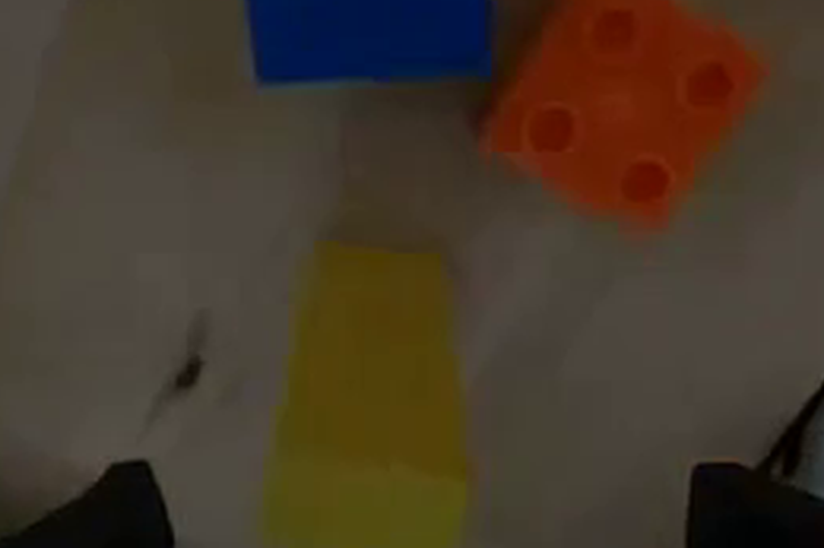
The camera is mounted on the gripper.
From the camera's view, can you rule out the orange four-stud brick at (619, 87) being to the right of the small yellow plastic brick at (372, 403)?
No
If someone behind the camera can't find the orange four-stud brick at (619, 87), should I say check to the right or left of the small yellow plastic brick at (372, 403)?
Right
